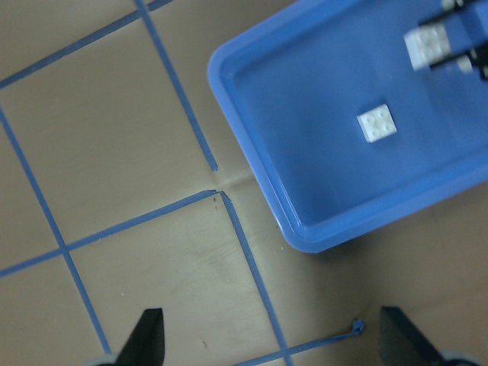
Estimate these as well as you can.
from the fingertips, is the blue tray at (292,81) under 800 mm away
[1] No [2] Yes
2
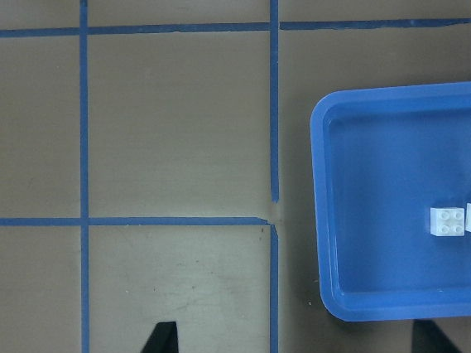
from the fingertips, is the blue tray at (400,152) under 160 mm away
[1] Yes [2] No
2
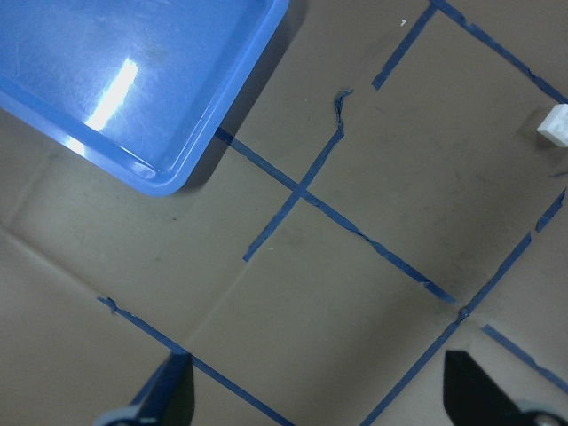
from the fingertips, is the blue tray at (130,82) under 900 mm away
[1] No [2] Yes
2
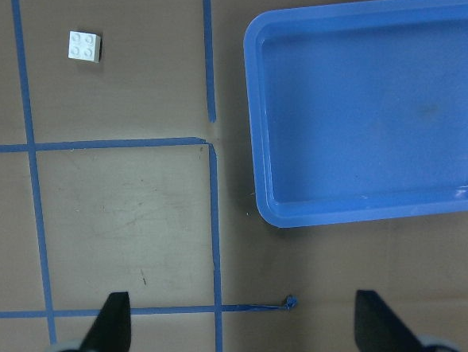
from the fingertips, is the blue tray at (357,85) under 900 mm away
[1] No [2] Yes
2
